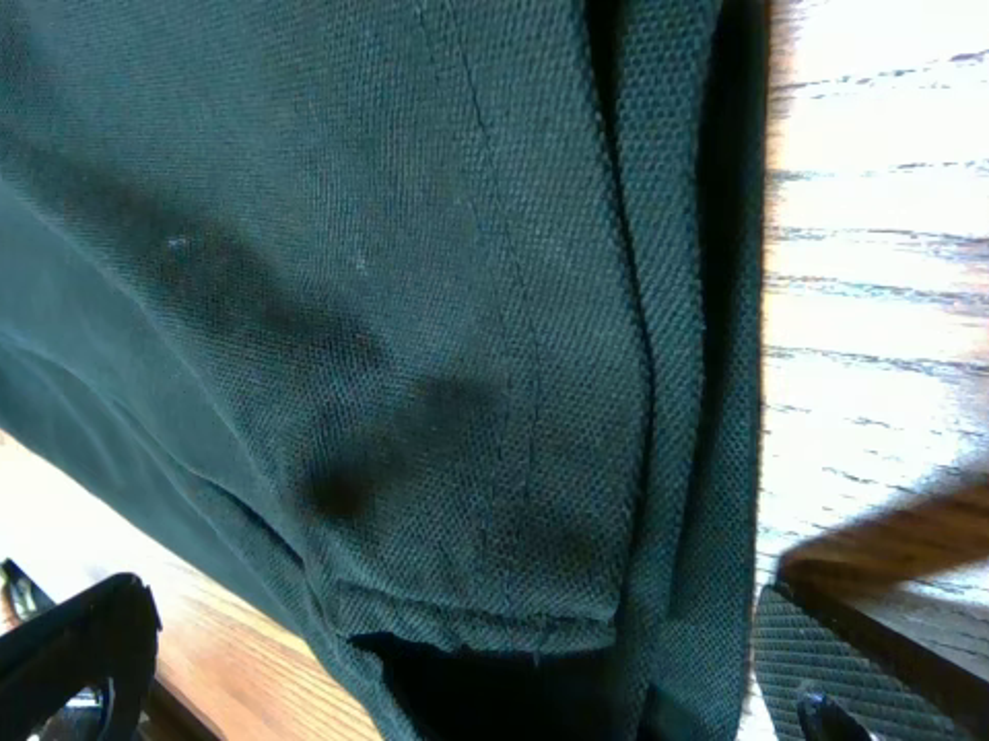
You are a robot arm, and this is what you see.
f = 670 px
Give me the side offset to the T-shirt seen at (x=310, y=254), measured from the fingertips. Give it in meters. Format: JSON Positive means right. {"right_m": -0.024}
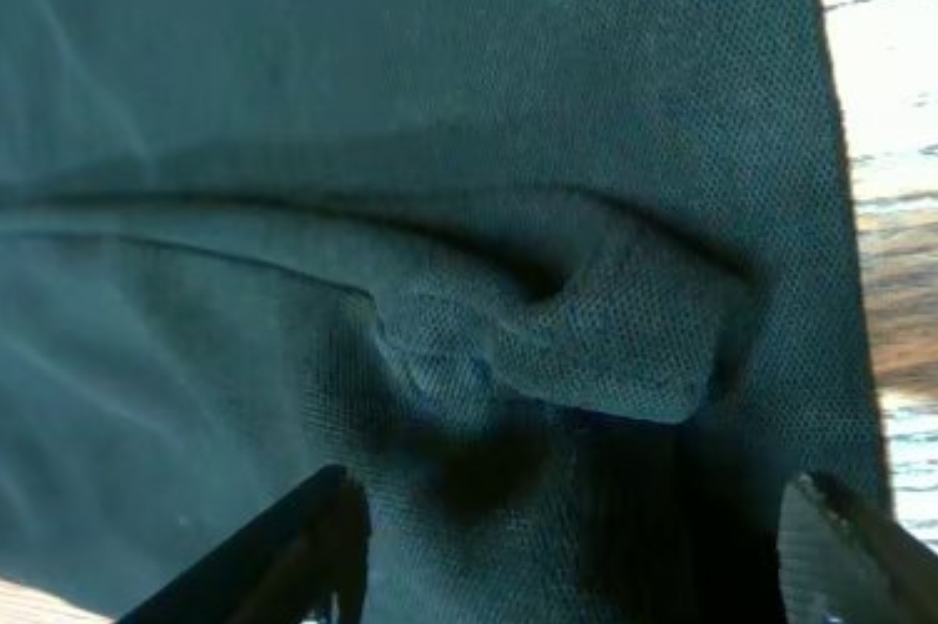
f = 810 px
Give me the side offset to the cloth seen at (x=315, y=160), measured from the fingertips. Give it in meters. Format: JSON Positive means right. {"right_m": -0.050}
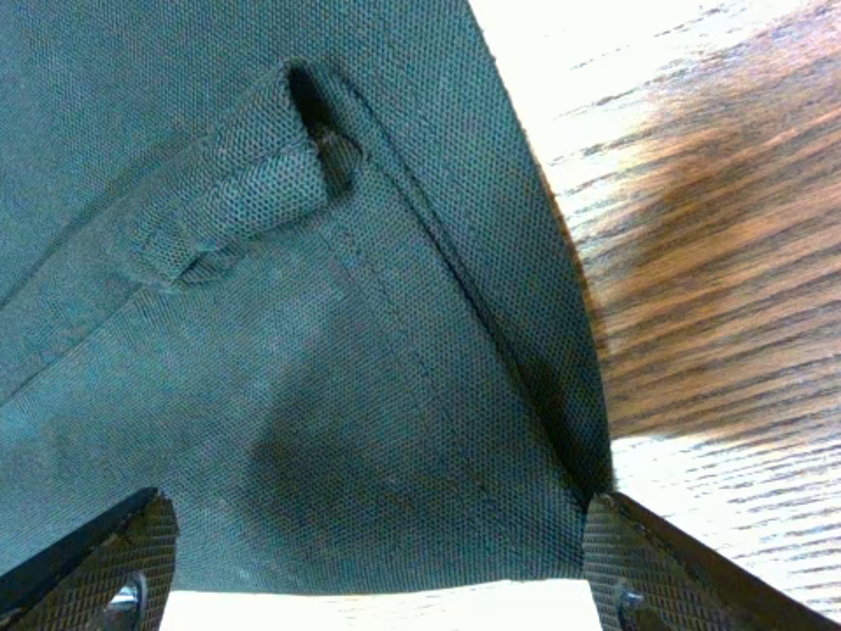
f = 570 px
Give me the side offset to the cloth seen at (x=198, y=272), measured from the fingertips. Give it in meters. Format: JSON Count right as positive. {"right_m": -0.041}
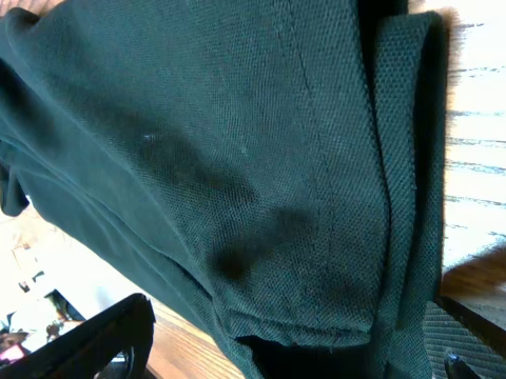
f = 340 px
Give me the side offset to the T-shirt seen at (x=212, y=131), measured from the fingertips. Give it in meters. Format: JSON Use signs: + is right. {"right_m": -0.026}
